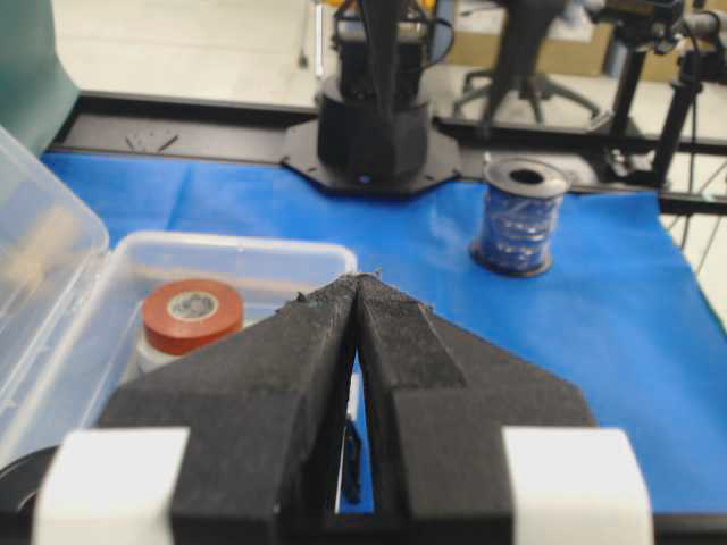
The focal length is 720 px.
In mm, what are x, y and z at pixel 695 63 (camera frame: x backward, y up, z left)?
(-774, 221, -372)

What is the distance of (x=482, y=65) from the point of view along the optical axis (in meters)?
3.265

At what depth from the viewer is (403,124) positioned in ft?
2.356

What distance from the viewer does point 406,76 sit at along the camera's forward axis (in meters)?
0.704

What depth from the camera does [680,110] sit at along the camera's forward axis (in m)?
0.807

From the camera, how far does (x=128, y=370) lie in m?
0.478

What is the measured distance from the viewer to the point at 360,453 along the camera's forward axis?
419mm

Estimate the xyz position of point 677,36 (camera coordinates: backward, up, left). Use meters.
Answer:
(-0.702, 0.226, -0.320)

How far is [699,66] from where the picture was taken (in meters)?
0.775

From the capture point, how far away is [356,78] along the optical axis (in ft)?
2.288

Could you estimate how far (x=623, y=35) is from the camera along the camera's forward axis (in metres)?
0.718

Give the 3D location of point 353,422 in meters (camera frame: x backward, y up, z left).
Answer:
(-0.424, -0.091, -0.002)
